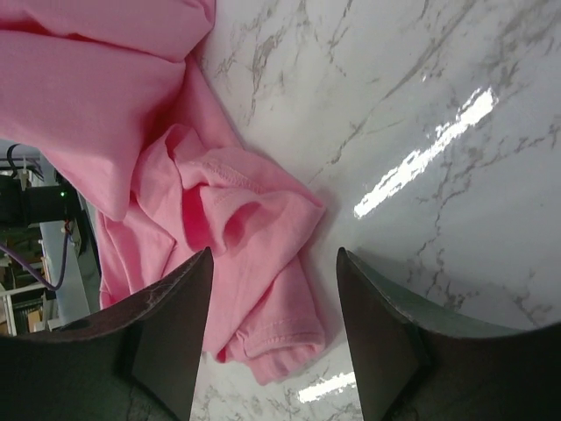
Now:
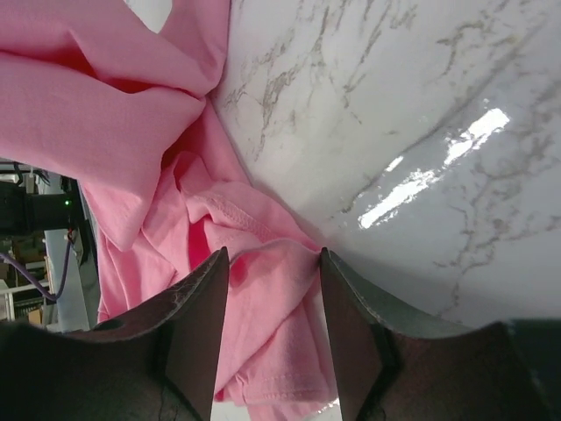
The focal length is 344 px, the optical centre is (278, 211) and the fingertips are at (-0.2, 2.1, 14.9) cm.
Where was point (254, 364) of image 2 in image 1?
[253, 319]
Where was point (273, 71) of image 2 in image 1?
[261, 36]
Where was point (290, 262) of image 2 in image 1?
[286, 214]
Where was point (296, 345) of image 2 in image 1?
[293, 292]
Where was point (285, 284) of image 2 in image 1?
[281, 236]
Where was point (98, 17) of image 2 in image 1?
out of view
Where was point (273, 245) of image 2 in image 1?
[269, 198]
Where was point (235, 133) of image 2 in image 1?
[227, 101]
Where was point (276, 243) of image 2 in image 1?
[272, 196]
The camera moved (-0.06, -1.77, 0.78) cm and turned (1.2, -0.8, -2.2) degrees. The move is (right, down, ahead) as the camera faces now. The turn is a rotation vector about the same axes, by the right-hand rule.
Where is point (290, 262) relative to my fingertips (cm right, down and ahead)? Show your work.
In image 1: (286, 214)
Lens distortion: small
Without the rotation = (286, 214) rotated by (-1.2, 0.8, 2.2) degrees = (291, 222)
Shift in y = 222 − 262 = -40 px
Pixels from centre = 222 − 211 = 11 px
Depth = (focal length × move down − pixels from centre × move ahead) ÷ shift = (344 × (-1.77) − 11 × 0.78) ÷ (-40) = (-608.88 − 8.58) ÷ (-40) = -617.46 ÷ (-40) = 15.4 cm
Right of the camera = (x − centre x) × depth ÷ focal length = (290 − 278) × 15.4 ÷ 344 = 0.5 cm
Down from the camera = (y − centre y) × depth ÷ focal length = (262 − 211) × 15.4 ÷ 344 = 2.3 cm
Offset = (right, down, depth) − fingertips = (0.5, 2.3, 15.4) − (-0.2, 2.1, 14.9) = (0.7, 0.2, 0.5) cm
Between the fingers? yes
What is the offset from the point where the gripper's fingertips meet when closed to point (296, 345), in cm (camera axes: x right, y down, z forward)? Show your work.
In image 1: (293, 292)
Lens distortion: small
Without the rotation = (293, 292) rotated by (-1.2, 0.8, 2.2) degrees = (295, 300)
Shift in y = 300 − 345 = -45 px
Pixels from centre = 300 − 211 = 89 px
Depth = (focal length × move down − pixels from centre × move ahead) ÷ shift = (344 × (-1.77) − 89 × 0.78) ÷ (-45) = (-608.88 − 69.42) ÷ (-45) = -678.3 ÷ (-45) = 15.1 cm
Right of the camera = (x − centre x) × depth ÷ focal length = (296 − 278) × 15.1 ÷ 344 = 0.8 cm
Down from the camera = (y − centre y) × depth ÷ focal length = (345 − 211) × 15.1 ÷ 344 = 5.9 cm
Offset = (right, down, depth) − fingertips = (0.8, 5.9, 15.1) − (-0.2, 2.1, 14.9) = (1.0, 3.8, 0.2) cm
Between the fingers? no
